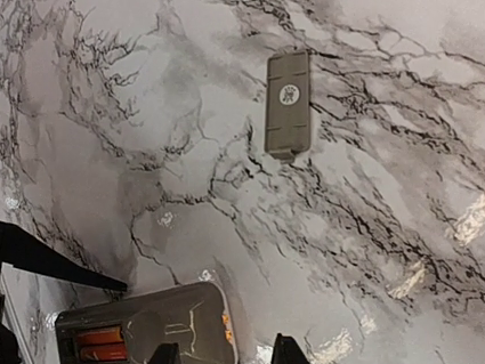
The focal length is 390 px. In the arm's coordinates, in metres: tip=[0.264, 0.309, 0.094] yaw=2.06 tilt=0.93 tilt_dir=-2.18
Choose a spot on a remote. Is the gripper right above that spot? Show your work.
Remote: at (163, 327)
Where the gripper would land: (322, 323)
Offset right in the picture ≈ -0.075 m
Offset up in the picture ≈ -0.002 m
Picture right, in the arm's axes = (cos(yaw), sin(yaw)) = (cos(2.06), sin(2.06)) = (-0.470, 0.883)
Picture up, in the arm's axes = (-sin(yaw), cos(yaw)) = (-0.883, -0.470)
Move = offset right × picture right + offset up × picture up = -0.075 × (-0.470, 0.883) + (-0.002) × (-0.883, -0.470) = (0.037, -0.065) m
Goal = tip + move = (0.264, 0.309) + (0.037, -0.065) = (0.301, 0.244) m
Distance to move = √(0.037² + (-0.065)²) = 0.075 m
Lined up (within 0.02 m)? 0.075 ≥ 0.02, so no
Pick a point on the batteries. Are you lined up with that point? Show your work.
Batteries: at (98, 344)
Where the gripper would land: (322, 323)
Offset right in the picture ≈ -0.125 m
Offset up in the picture ≈ -0.017 m
Picture right, in the arm's axes = (cos(yaw), sin(yaw)) = (cos(2.06), sin(2.06)) = (-0.470, 0.883)
Picture up, in the arm's axes = (-sin(yaw), cos(yaw)) = (-0.883, -0.470)
Move = offset right × picture right + offset up × picture up = -0.125 × (-0.470, 0.883) + (-0.017) × (-0.883, -0.470) = (0.074, -0.102) m
Goal = tip + move = (0.264, 0.309) + (0.074, -0.102) = (0.338, 0.207) m
Distance to move = √(0.074² + (-0.102)²) = 0.126 m
Lined up (within 0.02 m)? 0.126 ≥ 0.02, so no
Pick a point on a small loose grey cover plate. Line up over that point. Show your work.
Small loose grey cover plate: at (289, 103)
Where the gripper would land: (322, 323)
Offset right in the picture ≈ -0.007 m
Offset up in the picture ≈ 0.109 m
Picture right, in the arm's axes = (cos(yaw), sin(yaw)) = (cos(2.06), sin(2.06)) = (-0.470, 0.883)
Picture up, in the arm's axes = (-sin(yaw), cos(yaw)) = (-0.883, -0.470)
Move = offset right × picture right + offset up × picture up = -0.007 × (-0.470, 0.883) + 0.109 × (-0.883, -0.470) = (-0.093, -0.057) m
Goal = tip + move = (0.264, 0.309) + (-0.093, -0.057) = (0.171, 0.252) m
Distance to move = √((-0.093)² + (-0.057)²) = 0.109 m
Lined up already (within 0.02 m)? 0.109 ≥ 0.02, so no
